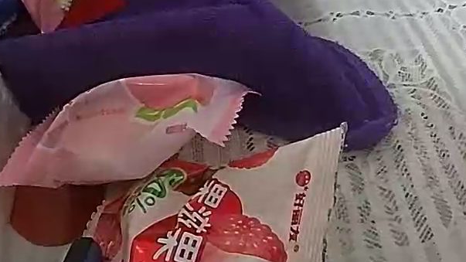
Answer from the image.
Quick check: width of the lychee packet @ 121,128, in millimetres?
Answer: Maybe 27 mm.
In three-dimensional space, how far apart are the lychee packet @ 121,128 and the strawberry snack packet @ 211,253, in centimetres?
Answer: Roughly 4.4 cm.
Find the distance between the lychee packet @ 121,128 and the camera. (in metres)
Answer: 0.124 m or so.
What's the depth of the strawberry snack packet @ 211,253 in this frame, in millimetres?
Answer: About 96 mm from the camera.
